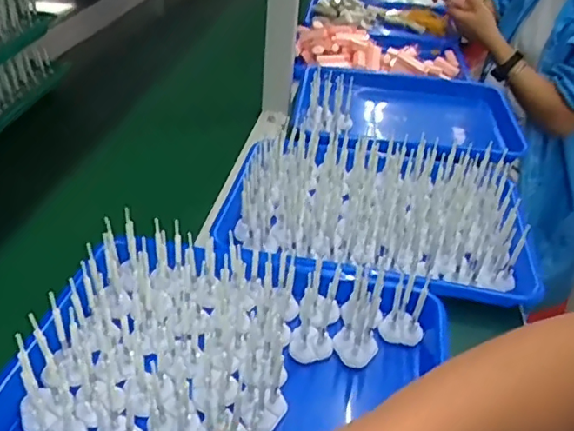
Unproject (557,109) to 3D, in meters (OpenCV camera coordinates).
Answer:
(0.502, -0.198, 1.071)

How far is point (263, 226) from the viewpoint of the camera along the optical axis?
0.60m

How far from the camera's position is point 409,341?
50.7 centimetres

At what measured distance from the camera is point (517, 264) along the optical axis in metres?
0.57

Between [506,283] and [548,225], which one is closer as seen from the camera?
[506,283]

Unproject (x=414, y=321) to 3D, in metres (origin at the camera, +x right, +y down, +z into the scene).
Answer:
(0.112, 0.094, 0.508)

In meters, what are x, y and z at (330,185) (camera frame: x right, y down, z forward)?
(0.051, -0.035, 0.682)

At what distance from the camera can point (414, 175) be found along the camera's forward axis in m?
0.73

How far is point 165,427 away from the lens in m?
0.41

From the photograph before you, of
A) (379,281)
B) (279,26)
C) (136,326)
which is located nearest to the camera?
(136,326)

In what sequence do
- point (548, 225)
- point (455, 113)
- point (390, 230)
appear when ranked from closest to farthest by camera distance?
point (390, 230) < point (455, 113) < point (548, 225)

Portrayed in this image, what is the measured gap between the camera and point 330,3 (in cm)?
135.4

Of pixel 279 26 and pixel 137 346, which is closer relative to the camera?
pixel 137 346

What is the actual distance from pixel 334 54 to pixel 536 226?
21.28 inches

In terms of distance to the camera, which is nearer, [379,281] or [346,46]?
[379,281]

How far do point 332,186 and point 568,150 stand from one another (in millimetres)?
660

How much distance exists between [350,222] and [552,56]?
2.139ft

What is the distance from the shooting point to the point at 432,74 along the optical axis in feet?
3.25

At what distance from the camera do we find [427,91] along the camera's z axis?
0.95 metres

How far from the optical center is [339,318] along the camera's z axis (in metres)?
0.52

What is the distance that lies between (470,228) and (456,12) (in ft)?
2.20

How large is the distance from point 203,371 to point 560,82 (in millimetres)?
890

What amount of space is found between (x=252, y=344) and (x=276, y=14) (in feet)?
1.72
